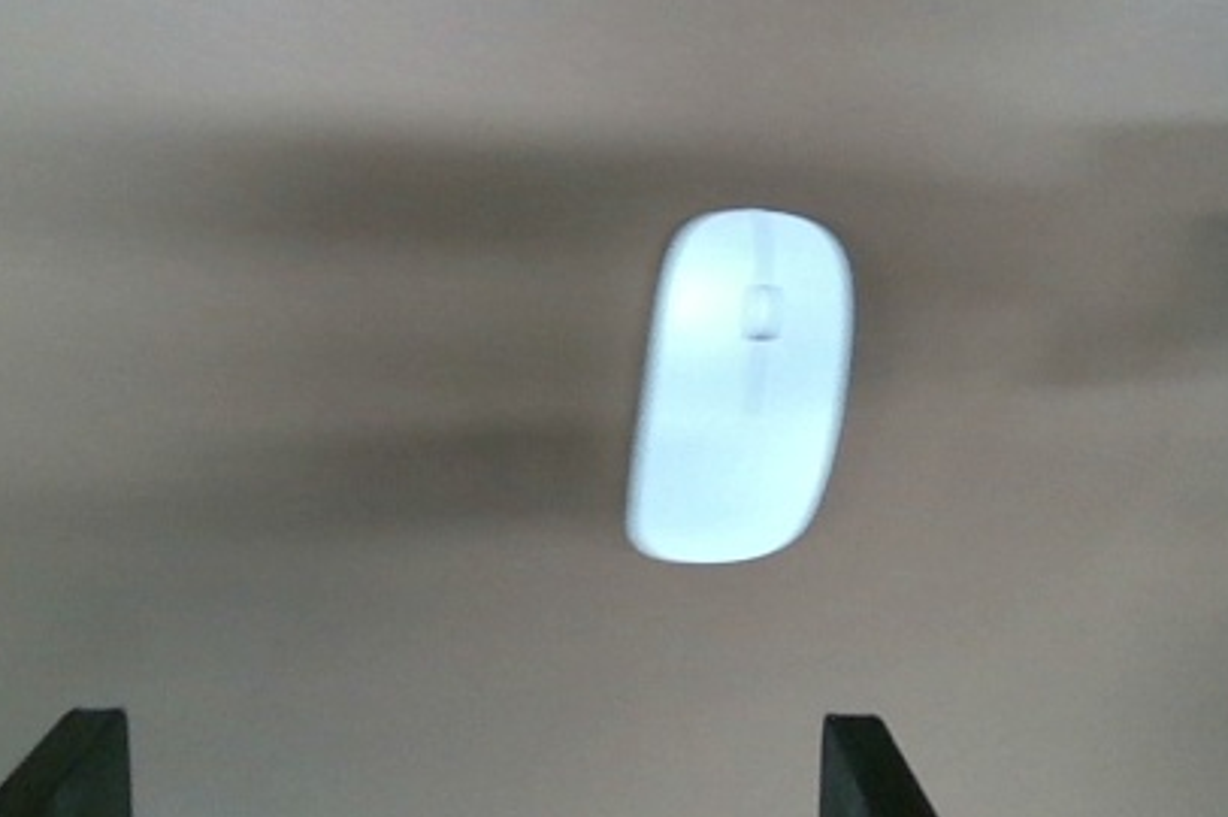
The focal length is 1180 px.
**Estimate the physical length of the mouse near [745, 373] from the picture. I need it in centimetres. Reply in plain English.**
Estimated 11.0 cm.

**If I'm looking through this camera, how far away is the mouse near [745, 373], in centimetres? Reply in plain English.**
It's roughly 33.6 cm from the lens.

